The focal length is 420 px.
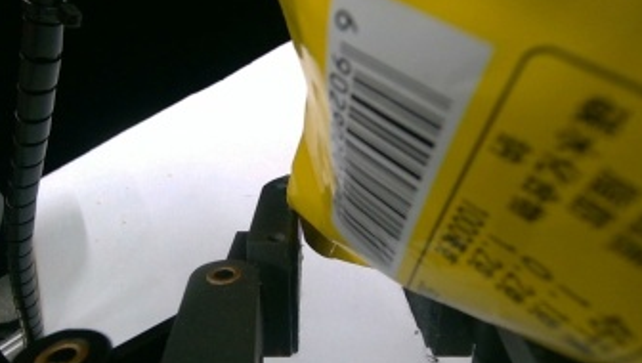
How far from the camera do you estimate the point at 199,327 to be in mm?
61

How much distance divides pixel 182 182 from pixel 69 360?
0.281 metres

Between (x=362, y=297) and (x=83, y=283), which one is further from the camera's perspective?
(x=83, y=283)

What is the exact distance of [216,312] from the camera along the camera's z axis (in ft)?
0.209

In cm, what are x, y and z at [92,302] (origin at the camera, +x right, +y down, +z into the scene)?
(-15.1, 8.0, 26.8)

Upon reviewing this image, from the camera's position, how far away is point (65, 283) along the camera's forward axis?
0.943 ft

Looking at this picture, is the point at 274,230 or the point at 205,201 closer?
the point at 274,230

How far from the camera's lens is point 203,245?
0.278 m

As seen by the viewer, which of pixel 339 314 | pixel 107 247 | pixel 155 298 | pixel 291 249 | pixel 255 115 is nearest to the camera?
pixel 291 249

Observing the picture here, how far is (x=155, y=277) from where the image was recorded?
0.268 meters

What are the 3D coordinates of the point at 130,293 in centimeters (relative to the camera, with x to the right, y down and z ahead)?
(-12.3, 7.3, 26.5)

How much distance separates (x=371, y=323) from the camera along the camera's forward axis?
209 millimetres

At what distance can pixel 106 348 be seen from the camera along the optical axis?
0.060 m

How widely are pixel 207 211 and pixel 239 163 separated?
0.161 ft

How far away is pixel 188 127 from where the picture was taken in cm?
38.4

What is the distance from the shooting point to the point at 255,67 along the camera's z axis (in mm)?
427

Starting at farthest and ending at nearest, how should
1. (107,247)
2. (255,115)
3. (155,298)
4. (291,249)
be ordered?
(255,115)
(107,247)
(155,298)
(291,249)

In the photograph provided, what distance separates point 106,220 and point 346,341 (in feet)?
0.725

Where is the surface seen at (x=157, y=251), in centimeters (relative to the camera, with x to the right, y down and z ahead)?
(-11.4, 4.9, 28.5)

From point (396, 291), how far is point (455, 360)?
0.045 m

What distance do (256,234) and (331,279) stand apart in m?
0.156

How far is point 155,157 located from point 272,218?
0.306m

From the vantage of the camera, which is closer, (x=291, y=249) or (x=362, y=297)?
(x=291, y=249)
